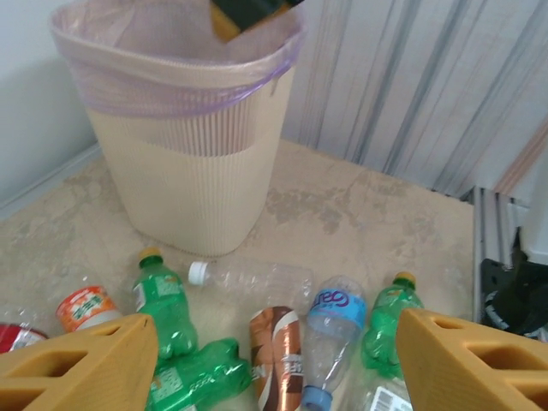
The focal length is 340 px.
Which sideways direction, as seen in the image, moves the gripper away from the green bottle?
Right.
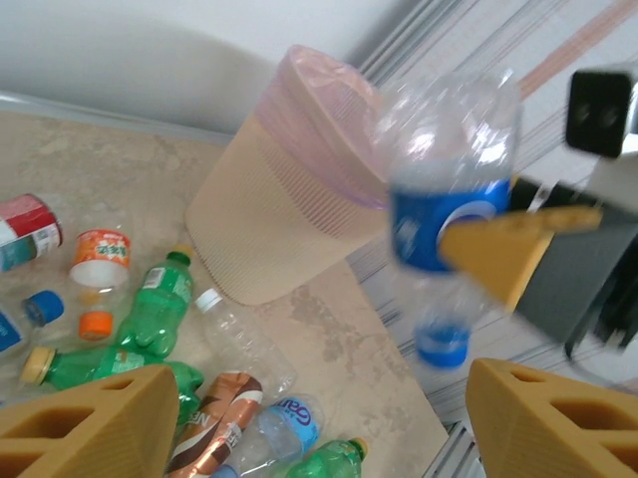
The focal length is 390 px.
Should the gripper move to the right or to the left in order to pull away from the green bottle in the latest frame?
Right.
